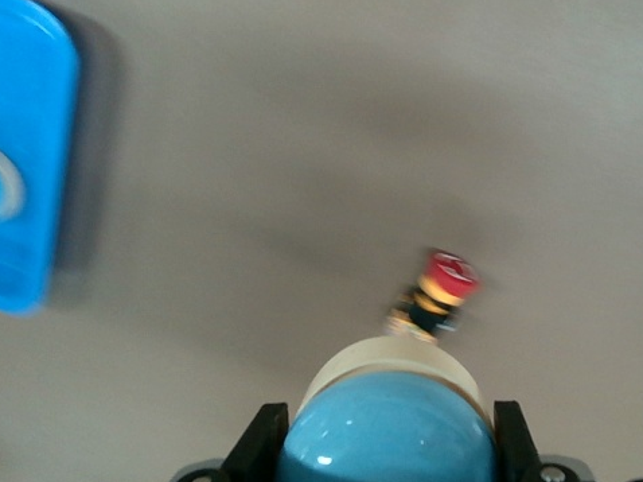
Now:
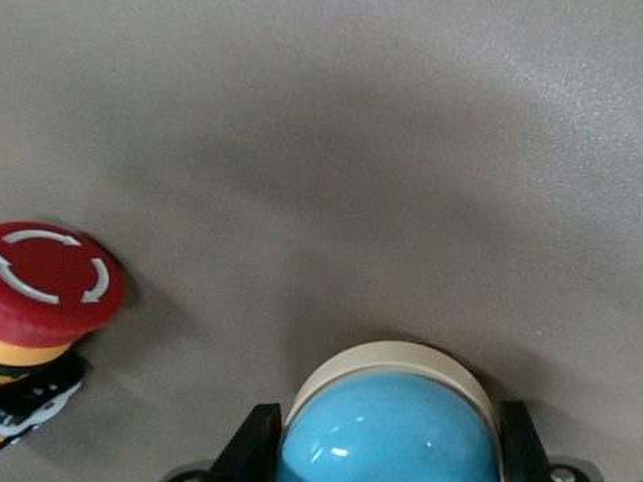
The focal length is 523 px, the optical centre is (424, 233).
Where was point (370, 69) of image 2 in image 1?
[569, 184]
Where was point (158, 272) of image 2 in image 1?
[489, 267]
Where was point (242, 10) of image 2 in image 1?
[519, 168]
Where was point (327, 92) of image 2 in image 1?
[553, 193]
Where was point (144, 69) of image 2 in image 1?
[482, 193]
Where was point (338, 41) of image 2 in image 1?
[556, 175]
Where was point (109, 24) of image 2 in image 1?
[468, 179]
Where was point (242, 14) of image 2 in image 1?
[519, 170]
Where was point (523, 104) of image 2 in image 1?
[629, 189]
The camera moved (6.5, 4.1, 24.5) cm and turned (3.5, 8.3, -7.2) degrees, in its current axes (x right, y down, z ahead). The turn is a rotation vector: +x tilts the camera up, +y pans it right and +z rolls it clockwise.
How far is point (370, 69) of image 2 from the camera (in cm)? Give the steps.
Same point in image 1: (569, 184)
Lens distortion: small
Without the rotation = (569, 184) rotated by (-3.5, -8.3, 7.2) degrees = (493, 230)
Parallax in y = 230 - 69 = 161 px
Pixels from centre = 230 - 233 = -3 px
Depth = (focal length · move down - pixels from centre · move ahead) / parallax = (523 · 4.1 - (-3) · 24.5) / 161 = (2144.3 - (-73.5)) / 161 = 2217.8 / 161 = 13.8 cm
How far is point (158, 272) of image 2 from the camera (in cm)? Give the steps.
Same point in image 1: (489, 267)
Lens distortion: small
Without the rotation = (489, 267) rotated by (-3.5, -8.3, 7.2) degrees = (406, 302)
Parallax in x = 406 - 158 = 248 px
Pixels from centre = 406 - 424 = -18 px
Depth = (focal length · move right - pixels from centre · move ahead) / parallax = (523 · 6.5 - (-18) · 24.5) / 248 = (3399.5 - (-441)) / 248 = 3840.5 / 248 = 15.5 cm
